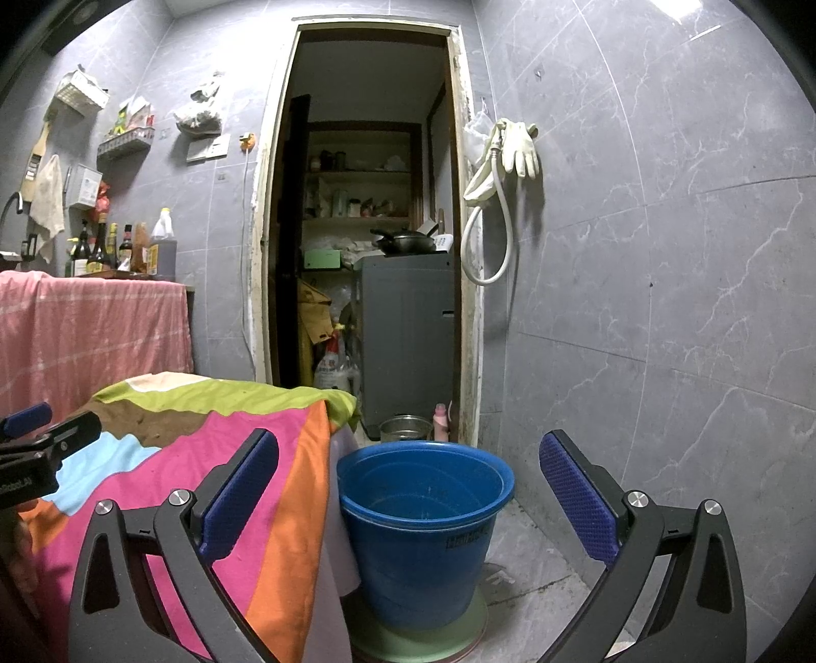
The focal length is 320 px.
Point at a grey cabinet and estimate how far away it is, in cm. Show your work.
Position in the image: (408, 332)
Endpoints: (395, 255), (404, 414)
Span in the image = √((404 - 395)² + (414 - 255)²) = 159 px
Physical span ≈ 70.7 cm
Distance = focal length × physical span / span in the image = 320 × 70.7 / 159 = 142.3 cm
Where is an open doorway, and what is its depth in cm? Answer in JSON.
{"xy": [367, 204], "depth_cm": 214.1}
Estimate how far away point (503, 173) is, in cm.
84.1
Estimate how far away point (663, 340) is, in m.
0.407
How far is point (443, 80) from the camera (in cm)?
148.2
